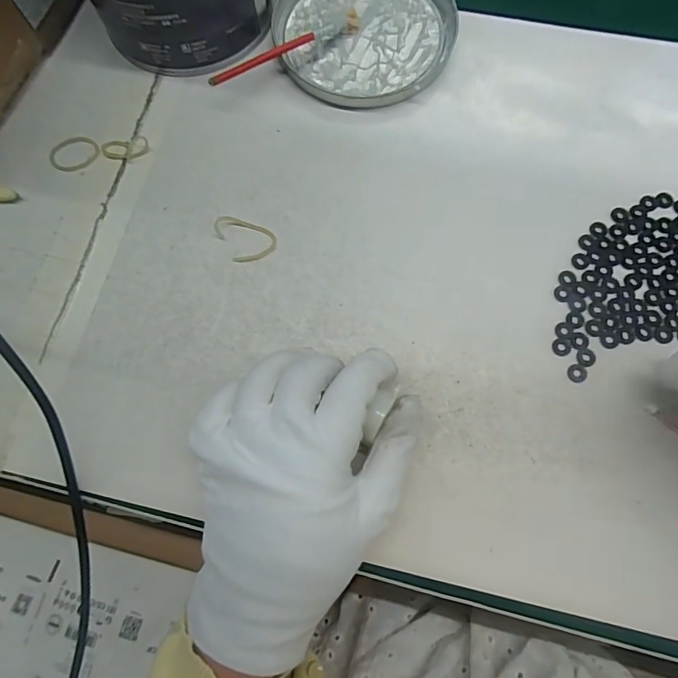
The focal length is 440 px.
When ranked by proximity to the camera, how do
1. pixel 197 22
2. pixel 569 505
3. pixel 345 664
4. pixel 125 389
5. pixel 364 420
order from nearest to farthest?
pixel 364 420
pixel 569 505
pixel 125 389
pixel 197 22
pixel 345 664

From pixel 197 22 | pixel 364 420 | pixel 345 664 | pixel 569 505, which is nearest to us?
pixel 364 420

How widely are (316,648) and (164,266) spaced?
31.1 centimetres

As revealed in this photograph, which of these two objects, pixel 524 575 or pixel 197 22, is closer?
pixel 524 575

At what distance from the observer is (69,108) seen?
12.28 inches

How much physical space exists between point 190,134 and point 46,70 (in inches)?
5.04

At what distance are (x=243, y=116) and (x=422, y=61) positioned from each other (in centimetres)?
13.5

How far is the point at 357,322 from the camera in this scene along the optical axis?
266mm

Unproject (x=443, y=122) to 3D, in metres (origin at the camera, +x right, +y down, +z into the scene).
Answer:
(0.073, -0.150, 0.303)

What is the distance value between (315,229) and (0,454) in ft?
0.745

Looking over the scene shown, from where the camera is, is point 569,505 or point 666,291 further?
point 666,291

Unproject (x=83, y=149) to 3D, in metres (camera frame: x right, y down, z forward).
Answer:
(-0.177, -0.131, 0.301)

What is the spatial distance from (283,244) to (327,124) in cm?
9.4

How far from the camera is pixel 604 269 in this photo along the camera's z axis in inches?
10.60

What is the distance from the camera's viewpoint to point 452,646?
1.078 feet

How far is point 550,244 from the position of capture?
274 mm

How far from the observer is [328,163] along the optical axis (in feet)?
0.961

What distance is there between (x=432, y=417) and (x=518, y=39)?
0.901 ft

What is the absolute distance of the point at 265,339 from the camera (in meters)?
0.265

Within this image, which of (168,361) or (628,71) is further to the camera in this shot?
(628,71)

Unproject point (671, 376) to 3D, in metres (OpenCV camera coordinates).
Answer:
(0.168, 0.019, 0.221)

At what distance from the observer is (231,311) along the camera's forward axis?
0.269 m

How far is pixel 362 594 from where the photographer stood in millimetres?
363
